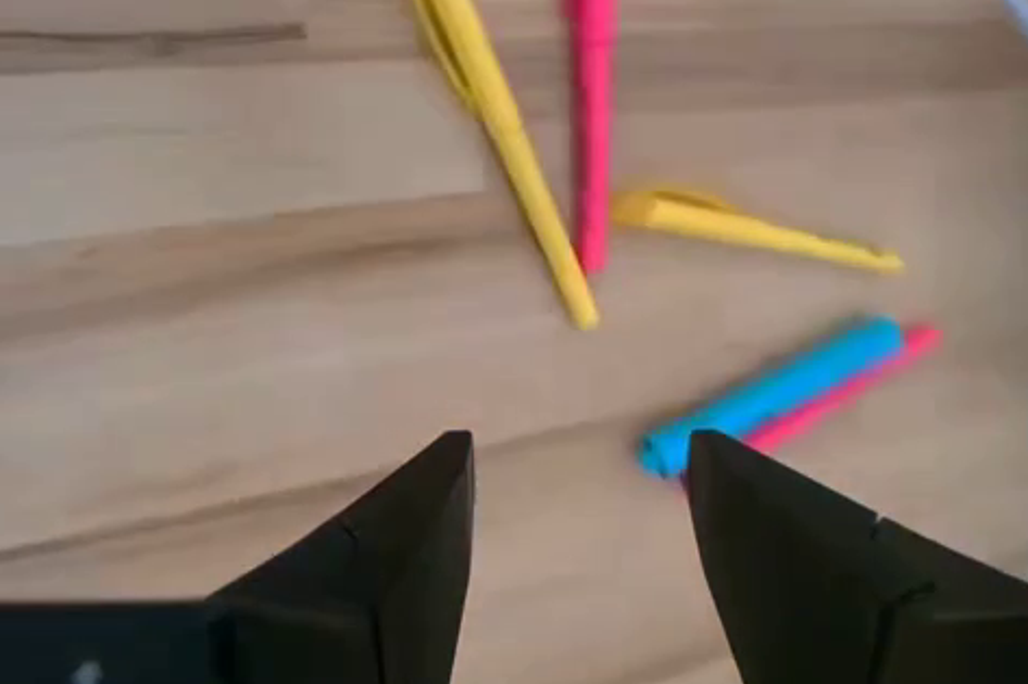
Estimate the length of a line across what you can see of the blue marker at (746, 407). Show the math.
Physical span: about 12.3 cm
Opposite edges: (643, 465), (897, 323)
Span in the image = sqrt((897 - 643)^2 + (465 - 323)^2) = 291 px
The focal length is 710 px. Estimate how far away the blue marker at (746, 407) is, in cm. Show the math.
Depth = focal length * physical span / span in the image = 710 * 12.3 / 291 = 30.0 cm
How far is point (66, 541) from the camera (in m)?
0.222
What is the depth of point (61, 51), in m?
0.186
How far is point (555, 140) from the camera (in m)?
0.238
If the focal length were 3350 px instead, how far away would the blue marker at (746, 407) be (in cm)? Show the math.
Depth = focal length * physical span / span in the image = 3350 * 12.3 / 291 = 141.6 cm
